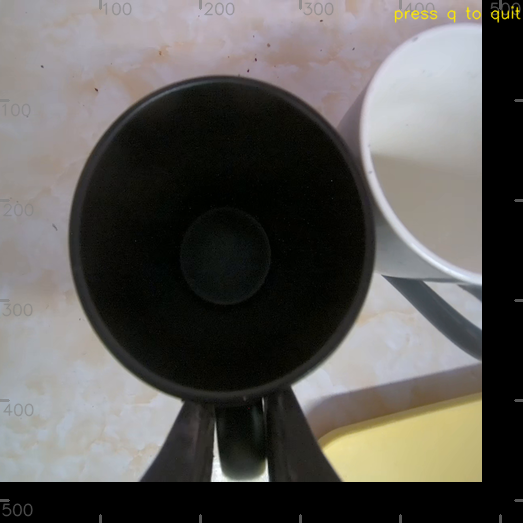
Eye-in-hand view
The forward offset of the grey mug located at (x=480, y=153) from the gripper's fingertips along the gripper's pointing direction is 5.3 cm.
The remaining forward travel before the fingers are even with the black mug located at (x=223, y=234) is 7.9 cm.
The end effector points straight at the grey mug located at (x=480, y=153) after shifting 10.4 cm to the right and 6.4 cm up.
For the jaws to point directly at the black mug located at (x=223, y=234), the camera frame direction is up.
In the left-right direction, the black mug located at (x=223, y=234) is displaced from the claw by 0.7 cm to the left.
